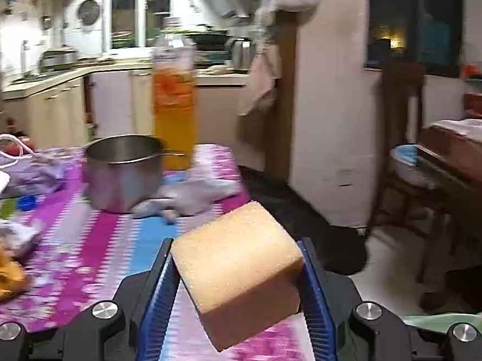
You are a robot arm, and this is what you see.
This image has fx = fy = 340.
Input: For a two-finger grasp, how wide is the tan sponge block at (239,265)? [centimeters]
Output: 3.7 cm
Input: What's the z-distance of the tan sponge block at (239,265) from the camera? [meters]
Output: 0.101 m
